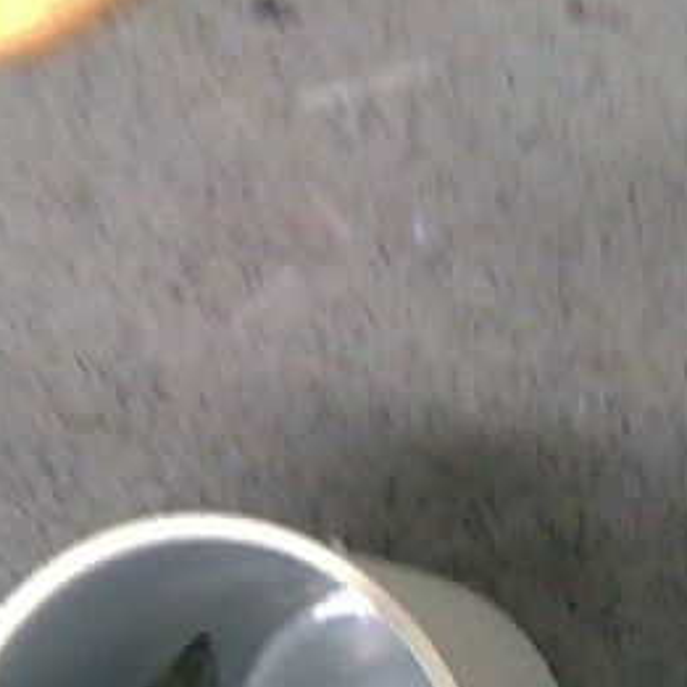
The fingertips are 0.12 meters off the work surface.
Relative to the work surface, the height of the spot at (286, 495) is 0.00 meters.
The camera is 0.22 meters above the work surface.
